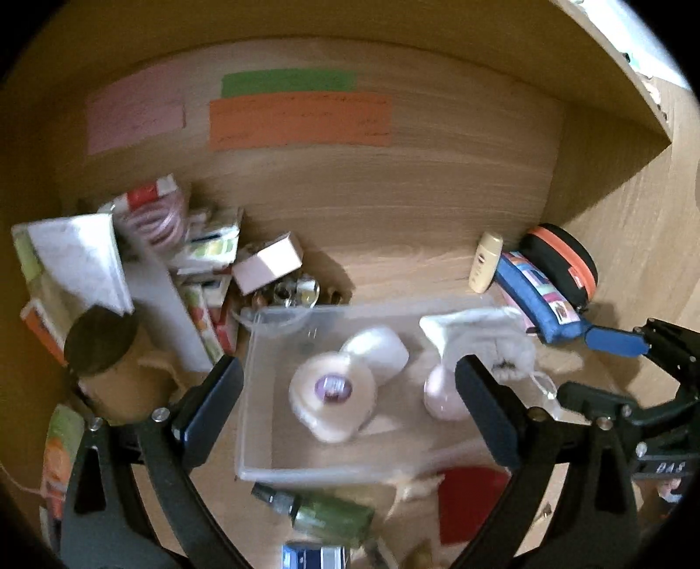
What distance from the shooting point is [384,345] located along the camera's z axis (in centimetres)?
23.8

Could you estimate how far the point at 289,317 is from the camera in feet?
0.845

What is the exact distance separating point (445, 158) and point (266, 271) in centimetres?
26.1

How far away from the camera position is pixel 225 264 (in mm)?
215

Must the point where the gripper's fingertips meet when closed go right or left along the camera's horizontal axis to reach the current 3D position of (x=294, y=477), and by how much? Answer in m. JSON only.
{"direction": "left", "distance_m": 0.034}

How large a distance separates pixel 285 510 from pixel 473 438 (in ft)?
0.608

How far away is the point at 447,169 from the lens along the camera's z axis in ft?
1.043

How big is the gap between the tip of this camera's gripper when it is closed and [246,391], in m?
0.100

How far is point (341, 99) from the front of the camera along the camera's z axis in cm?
24.3

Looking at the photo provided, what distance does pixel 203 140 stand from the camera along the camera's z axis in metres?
0.232

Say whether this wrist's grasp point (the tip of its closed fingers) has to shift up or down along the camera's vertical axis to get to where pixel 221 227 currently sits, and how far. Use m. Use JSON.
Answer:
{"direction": "up", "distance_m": 0.090}

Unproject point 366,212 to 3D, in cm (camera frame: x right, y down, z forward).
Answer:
(2.0, -9.0, 33.3)

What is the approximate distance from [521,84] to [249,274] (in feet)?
1.468

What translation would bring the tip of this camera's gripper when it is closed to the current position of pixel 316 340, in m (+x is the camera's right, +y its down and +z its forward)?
(-0.038, 0.027, 0.156)

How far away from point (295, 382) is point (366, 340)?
75 mm

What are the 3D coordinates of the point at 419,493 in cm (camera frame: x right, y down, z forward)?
(5.9, 18.1, 17.5)

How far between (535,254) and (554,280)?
0.184 feet

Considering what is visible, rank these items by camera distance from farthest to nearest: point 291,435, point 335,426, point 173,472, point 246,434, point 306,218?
point 306,218
point 291,435
point 335,426
point 246,434
point 173,472

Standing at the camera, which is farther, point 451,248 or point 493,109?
point 451,248

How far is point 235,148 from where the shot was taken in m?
0.249

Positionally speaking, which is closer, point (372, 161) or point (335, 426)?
point (335, 426)

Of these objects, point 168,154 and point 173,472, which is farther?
point 168,154

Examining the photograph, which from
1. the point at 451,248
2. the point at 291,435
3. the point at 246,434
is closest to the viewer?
the point at 246,434

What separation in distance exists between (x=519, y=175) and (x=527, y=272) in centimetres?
15.4

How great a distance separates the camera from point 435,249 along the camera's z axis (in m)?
0.390

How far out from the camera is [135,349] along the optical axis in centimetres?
16.1

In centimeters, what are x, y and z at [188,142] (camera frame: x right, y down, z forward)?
(-18.0, -15.5, 22.8)
